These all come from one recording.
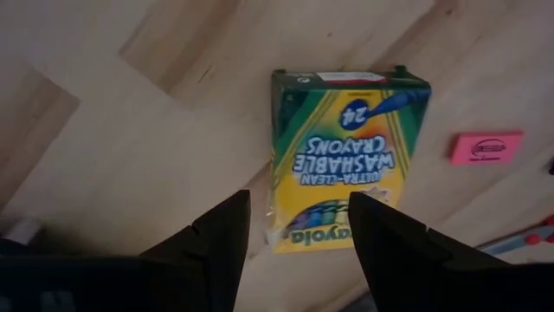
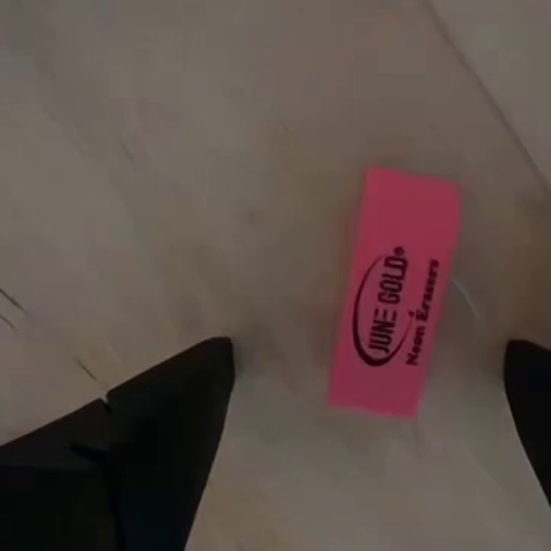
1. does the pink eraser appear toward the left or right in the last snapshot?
right
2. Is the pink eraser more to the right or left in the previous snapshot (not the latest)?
right
